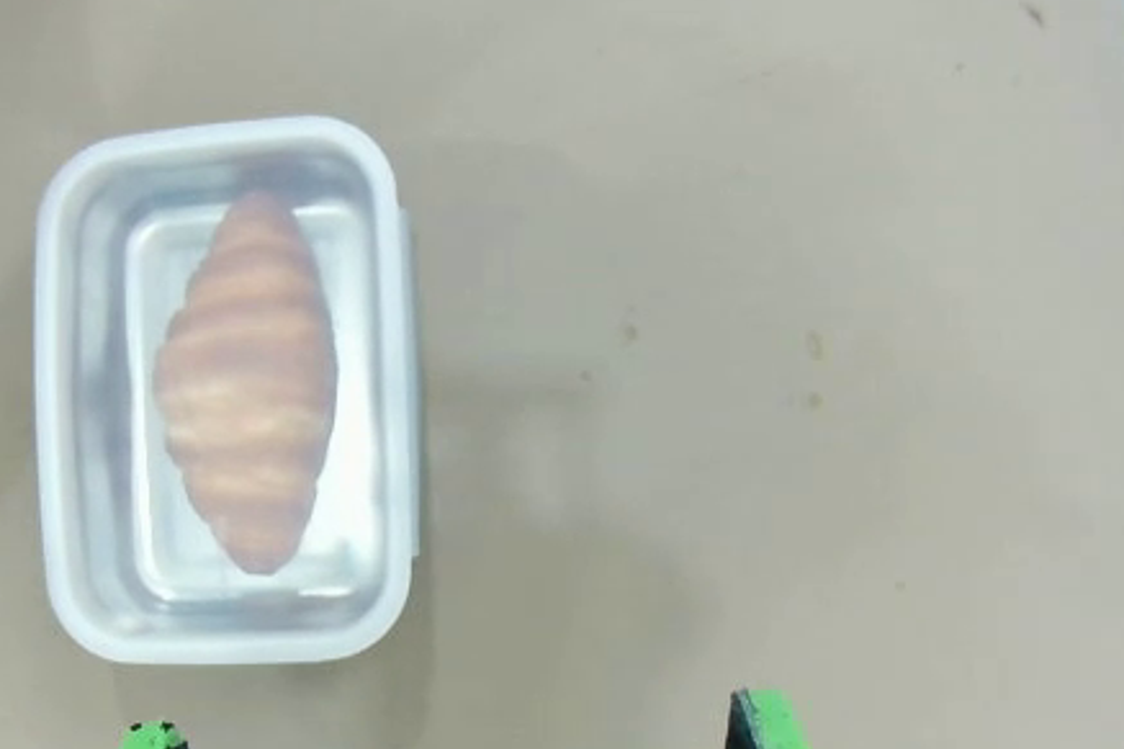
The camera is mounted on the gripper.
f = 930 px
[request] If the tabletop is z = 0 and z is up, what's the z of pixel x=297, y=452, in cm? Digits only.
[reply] 3.4
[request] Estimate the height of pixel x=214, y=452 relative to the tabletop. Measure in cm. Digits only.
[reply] 4.0
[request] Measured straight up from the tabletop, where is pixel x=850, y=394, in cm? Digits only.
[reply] 0.0
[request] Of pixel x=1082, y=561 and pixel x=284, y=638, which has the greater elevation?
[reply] pixel x=284, y=638
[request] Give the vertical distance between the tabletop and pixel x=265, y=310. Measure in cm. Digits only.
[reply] 3.9
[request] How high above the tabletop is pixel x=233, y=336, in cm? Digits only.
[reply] 4.4
